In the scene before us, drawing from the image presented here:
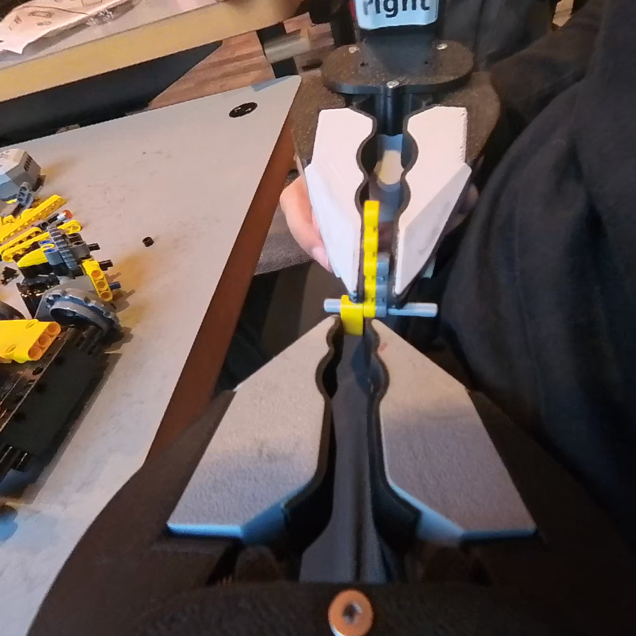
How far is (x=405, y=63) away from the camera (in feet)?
0.61

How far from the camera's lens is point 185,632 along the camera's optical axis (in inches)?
1.81

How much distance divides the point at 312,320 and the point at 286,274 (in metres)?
0.09

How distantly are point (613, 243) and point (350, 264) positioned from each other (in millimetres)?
74

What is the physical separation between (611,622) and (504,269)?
9.6 cm

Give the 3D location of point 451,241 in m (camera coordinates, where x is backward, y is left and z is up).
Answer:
(-0.167, -0.062, 0.033)

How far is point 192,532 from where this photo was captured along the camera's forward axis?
63 mm

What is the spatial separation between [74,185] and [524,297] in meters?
0.50

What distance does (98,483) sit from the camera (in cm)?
18.3

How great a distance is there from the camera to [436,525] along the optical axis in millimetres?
60

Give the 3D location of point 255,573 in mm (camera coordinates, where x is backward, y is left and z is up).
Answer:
(-55, 9, -40)

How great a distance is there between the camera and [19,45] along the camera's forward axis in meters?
0.56

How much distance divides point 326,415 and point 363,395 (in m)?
0.15

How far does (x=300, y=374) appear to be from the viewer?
10.1 cm

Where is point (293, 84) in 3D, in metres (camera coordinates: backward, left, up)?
(-0.479, 0.023, 0.272)

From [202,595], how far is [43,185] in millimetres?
558

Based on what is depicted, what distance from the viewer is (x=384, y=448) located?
0.247 ft

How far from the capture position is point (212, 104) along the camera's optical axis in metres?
0.51
